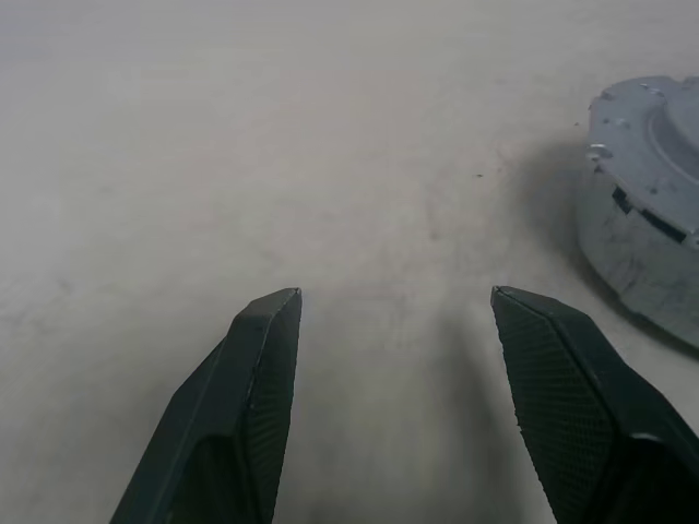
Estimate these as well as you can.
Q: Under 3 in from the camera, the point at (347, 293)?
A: no
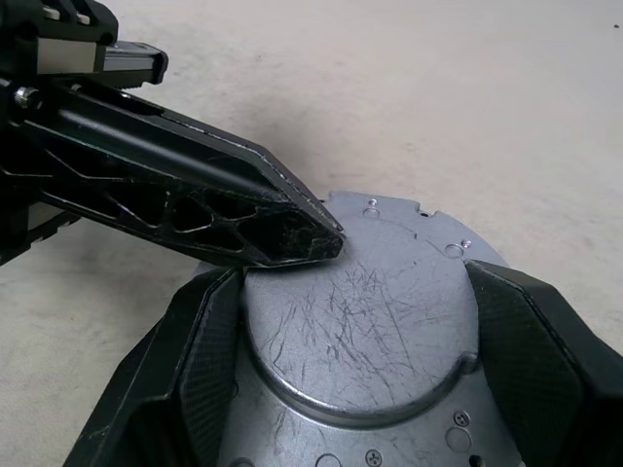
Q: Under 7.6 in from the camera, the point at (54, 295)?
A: yes
